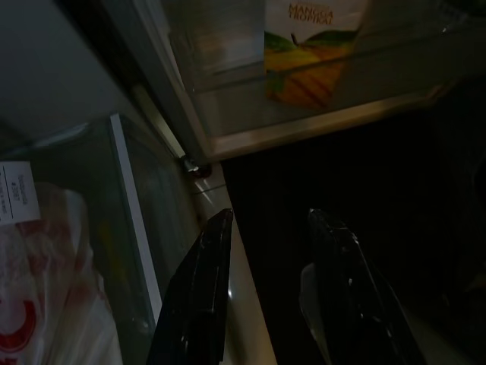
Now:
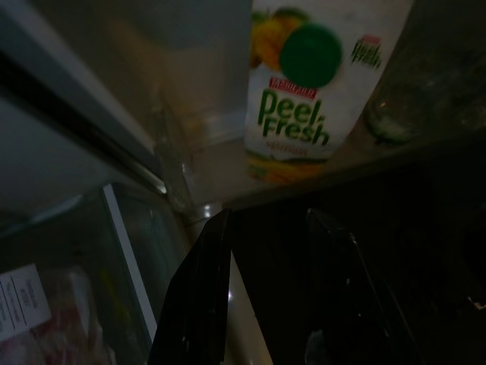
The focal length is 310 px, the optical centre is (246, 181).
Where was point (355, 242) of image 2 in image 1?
on the gripper
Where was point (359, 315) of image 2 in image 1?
on the gripper
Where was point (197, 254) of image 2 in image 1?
on the gripper
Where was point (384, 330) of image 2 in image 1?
on the gripper
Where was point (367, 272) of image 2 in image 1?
on the gripper
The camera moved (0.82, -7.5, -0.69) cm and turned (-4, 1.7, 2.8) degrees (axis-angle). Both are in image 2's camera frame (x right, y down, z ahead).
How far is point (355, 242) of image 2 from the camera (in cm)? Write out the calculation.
Match in image 1: it moves with the camera, so can't triangulate
Estimated depth ≈ 8.3 cm
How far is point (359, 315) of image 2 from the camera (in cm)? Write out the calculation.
Match in image 1: it moves with the camera, so can't triangulate
Estimated depth ≈ 6.9 cm
